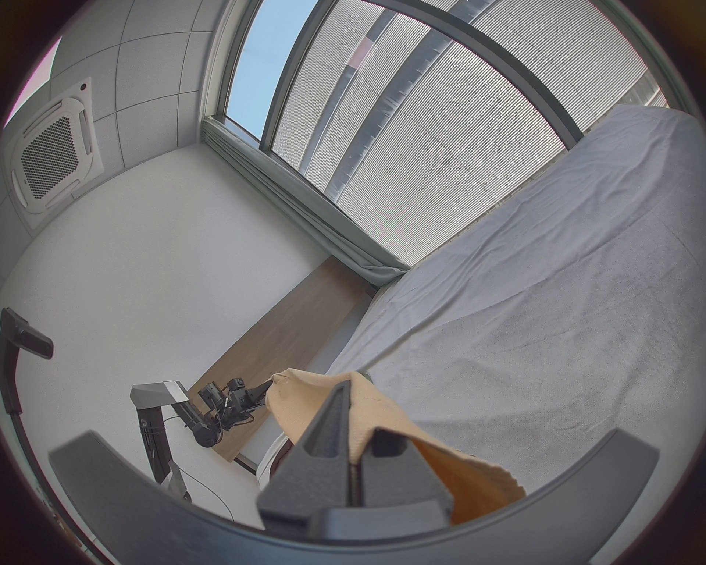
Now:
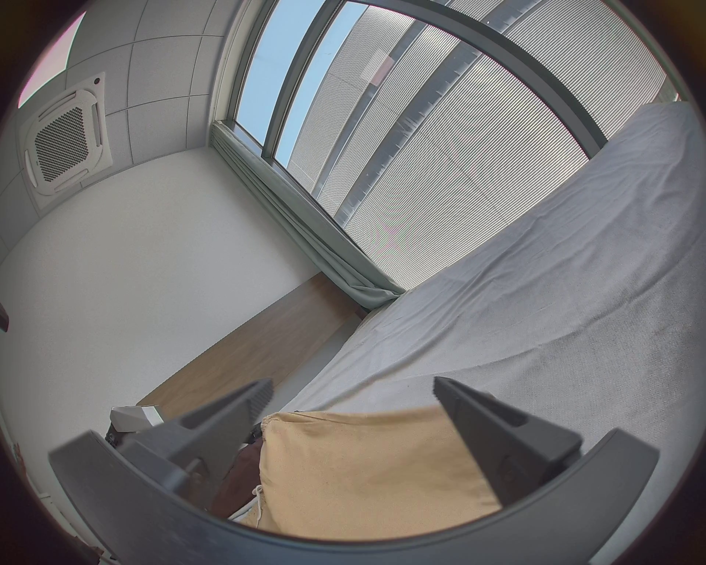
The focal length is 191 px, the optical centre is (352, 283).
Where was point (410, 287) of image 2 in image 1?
[413, 262]
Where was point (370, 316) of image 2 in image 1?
[380, 292]
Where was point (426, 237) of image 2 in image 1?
[427, 219]
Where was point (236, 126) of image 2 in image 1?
[227, 120]
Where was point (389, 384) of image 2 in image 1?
[425, 333]
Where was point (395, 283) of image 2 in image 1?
[400, 260]
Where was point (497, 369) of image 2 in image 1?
[503, 305]
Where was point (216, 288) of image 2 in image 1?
[236, 281]
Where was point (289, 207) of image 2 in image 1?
[295, 197]
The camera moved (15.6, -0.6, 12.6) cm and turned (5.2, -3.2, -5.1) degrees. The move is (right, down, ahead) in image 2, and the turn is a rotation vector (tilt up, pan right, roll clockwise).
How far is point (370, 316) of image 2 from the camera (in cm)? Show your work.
In image 1: (380, 292)
Lens distortion: small
Without the rotation = (380, 292) rotated by (-5.2, 3.2, 5.1) degrees = (390, 313)
Parallax in x = 390 - 370 = 20 px
Pixels from centre = 390 - 352 = 38 px
Depth = (focal length × move right - pixels from centre × move ahead) / parallax = (191 × 15.6 - 38 × 12.6) / 20 = (2979.6 - 478.8) / 20 = 2500.8 / 20 = 125.0 cm
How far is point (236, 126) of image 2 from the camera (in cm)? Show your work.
In image 1: (227, 120)
Lens distortion: too large to triangulate
Depth by eye ≈ 149.9 cm
